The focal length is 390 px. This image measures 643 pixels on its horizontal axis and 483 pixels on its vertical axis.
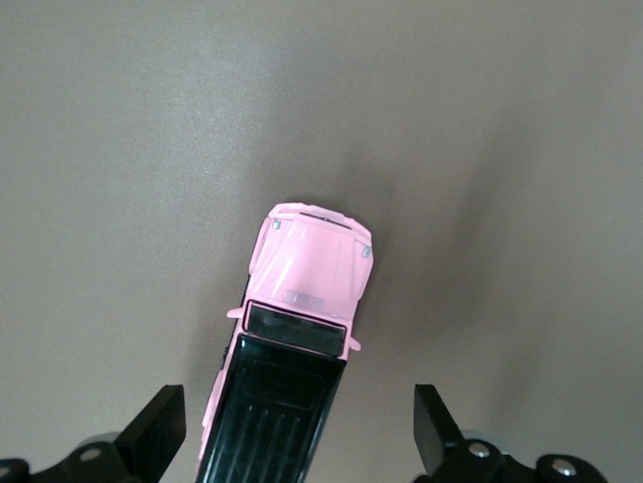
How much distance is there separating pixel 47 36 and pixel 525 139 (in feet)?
0.74

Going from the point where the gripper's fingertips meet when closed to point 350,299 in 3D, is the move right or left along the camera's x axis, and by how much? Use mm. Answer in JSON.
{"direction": "right", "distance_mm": 21}

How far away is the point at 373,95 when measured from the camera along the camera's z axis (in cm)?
18.3

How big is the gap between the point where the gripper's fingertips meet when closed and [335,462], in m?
0.08

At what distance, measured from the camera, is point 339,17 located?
0.576 ft

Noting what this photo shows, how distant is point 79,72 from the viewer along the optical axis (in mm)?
170

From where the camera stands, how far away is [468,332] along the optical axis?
0.680 feet

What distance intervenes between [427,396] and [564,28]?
18.2cm

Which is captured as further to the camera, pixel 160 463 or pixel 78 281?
pixel 78 281

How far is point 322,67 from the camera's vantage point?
179mm

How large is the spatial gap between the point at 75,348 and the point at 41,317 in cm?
2.2

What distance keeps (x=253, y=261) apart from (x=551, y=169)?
0.15 metres

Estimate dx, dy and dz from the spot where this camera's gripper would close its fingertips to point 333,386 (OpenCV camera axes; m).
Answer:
(0.014, -0.007, -0.011)

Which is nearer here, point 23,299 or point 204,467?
point 204,467

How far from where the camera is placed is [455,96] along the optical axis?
186mm

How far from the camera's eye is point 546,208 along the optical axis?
0.20 m

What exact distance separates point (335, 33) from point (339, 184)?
0.07m

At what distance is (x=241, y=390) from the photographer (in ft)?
0.49

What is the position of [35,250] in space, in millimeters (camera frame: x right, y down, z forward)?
(-136, 2, 181)

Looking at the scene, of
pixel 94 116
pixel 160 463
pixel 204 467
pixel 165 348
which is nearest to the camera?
pixel 160 463

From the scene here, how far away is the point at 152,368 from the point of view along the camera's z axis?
0.20 metres

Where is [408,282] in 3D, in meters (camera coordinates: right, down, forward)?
(0.043, 0.019, 0.200)

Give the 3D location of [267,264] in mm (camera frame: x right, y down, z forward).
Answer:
(-24, 8, 161)

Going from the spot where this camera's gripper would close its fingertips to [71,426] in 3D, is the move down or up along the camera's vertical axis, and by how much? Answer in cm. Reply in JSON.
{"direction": "down", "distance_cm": 3.0}

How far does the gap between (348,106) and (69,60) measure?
12.4 cm

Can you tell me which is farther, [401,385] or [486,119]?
[401,385]

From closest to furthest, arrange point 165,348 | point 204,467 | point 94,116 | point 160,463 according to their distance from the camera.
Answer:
point 160,463 < point 204,467 < point 94,116 < point 165,348
